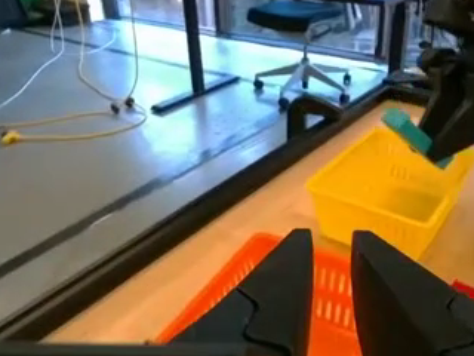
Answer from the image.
Q: What's the straight-line gap from fingertip to the light blue plug block?
[A] 113.4 cm [B] 30.9 cm [C] 59.2 cm
A: B
